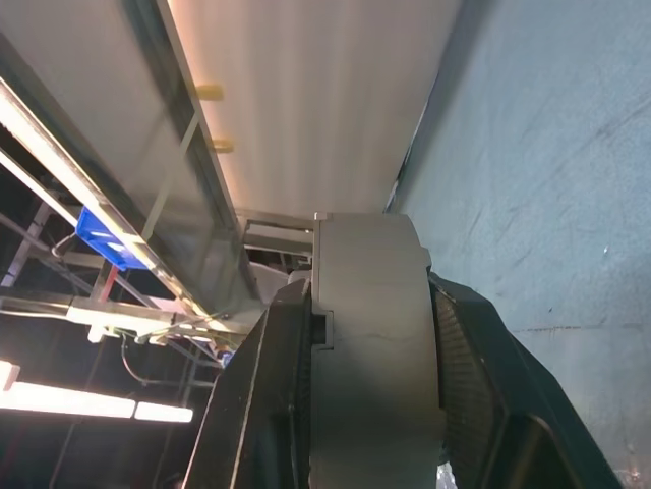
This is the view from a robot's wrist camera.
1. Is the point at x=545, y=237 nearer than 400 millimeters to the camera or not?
Yes
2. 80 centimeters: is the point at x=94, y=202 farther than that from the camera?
No
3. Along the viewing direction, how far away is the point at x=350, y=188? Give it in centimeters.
98.5 centimeters
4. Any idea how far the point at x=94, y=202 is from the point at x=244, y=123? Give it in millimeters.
416 millimeters
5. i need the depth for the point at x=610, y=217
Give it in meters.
0.167 meters
